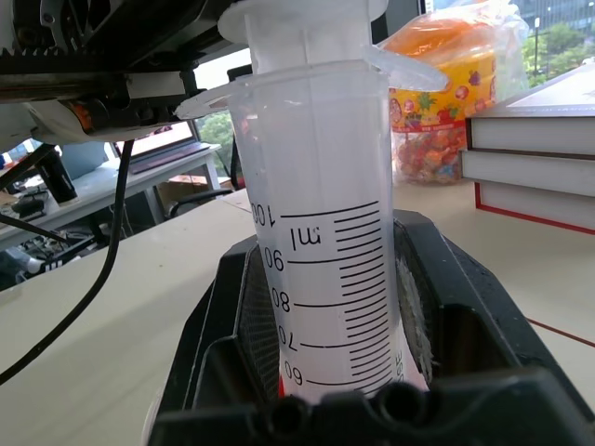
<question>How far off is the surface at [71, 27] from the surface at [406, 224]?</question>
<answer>104 mm</answer>
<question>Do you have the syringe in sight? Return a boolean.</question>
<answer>true</answer>
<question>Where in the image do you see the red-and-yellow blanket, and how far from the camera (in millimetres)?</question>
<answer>no red-and-yellow blanket visible</answer>
